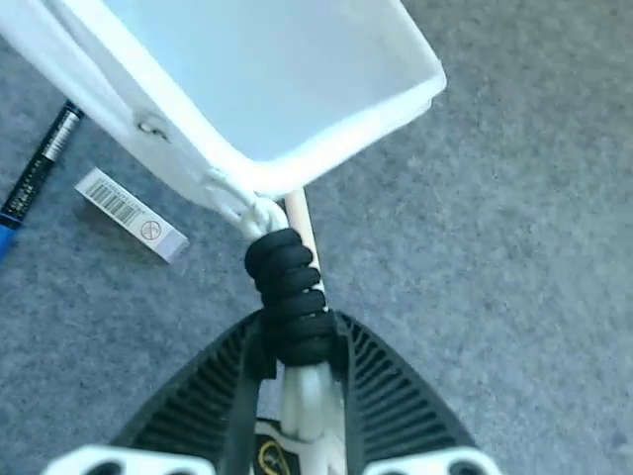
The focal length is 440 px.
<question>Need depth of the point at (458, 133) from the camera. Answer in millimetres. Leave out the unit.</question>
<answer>286</answer>
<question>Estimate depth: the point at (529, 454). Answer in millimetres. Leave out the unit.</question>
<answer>248</answer>
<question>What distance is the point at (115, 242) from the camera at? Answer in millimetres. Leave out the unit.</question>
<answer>230</answer>
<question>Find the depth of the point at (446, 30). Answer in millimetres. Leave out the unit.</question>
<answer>302</answer>
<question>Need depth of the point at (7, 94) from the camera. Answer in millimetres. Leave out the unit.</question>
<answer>236</answer>
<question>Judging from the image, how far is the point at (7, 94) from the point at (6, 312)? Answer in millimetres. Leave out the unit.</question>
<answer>115</answer>
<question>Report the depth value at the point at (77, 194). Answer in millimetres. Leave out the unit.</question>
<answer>232</answer>
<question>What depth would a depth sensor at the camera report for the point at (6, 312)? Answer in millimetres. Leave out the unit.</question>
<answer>213</answer>
